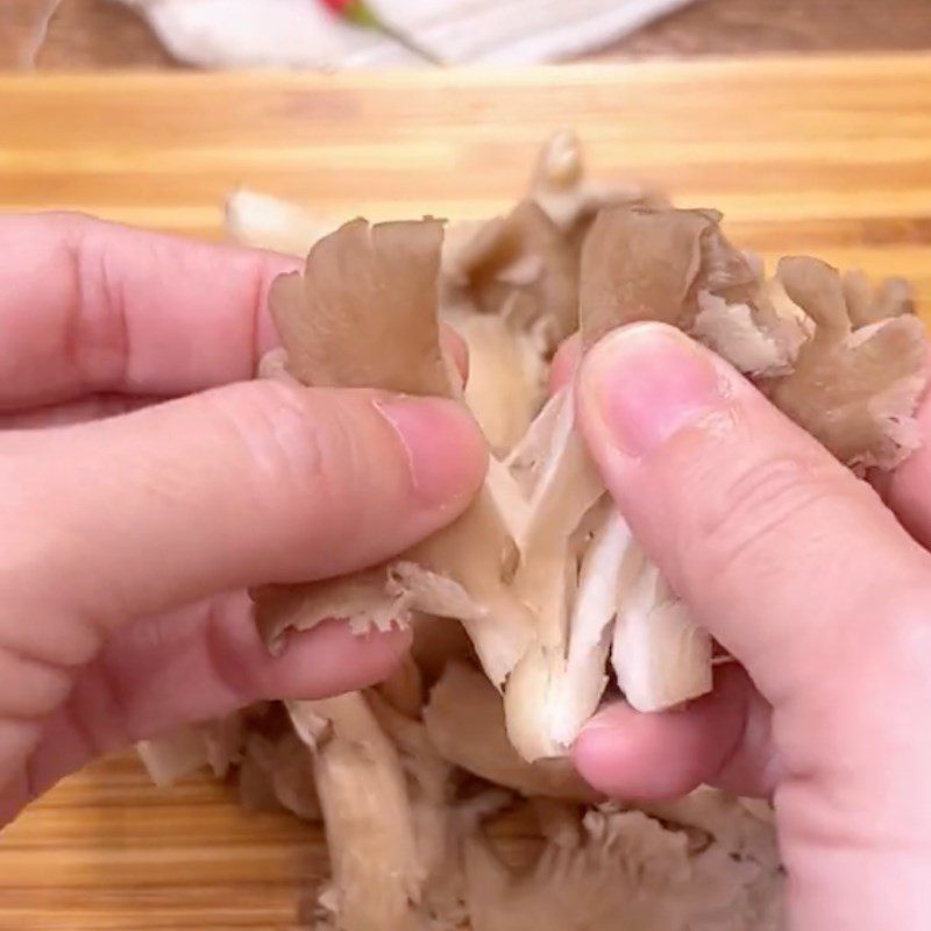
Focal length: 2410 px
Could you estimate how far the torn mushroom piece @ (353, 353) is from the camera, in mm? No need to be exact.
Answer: The image puts the torn mushroom piece @ (353, 353) at a depth of 283 millimeters.
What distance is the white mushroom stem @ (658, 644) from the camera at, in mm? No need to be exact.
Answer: The white mushroom stem @ (658, 644) lies at roughly 289 millimeters from the camera.
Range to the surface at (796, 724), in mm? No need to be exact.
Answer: The surface at (796, 724) lies at roughly 280 millimeters from the camera.
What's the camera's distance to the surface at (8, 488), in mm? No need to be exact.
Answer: Looking through the camera, the surface at (8, 488) is about 270 millimeters away.
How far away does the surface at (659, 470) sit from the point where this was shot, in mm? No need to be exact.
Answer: The depth of the surface at (659, 470) is 280 millimeters.
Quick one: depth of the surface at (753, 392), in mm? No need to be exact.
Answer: From the lens, the surface at (753, 392) is about 280 millimeters away.
